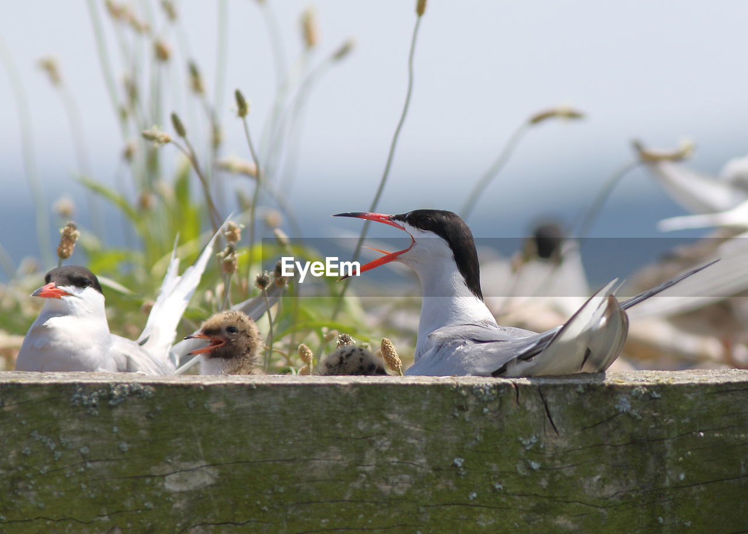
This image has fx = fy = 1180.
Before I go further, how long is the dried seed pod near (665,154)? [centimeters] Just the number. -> 3.9
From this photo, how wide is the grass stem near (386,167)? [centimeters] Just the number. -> 0.3
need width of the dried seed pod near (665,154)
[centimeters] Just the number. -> 0.7
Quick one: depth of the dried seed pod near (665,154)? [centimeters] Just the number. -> 81.3
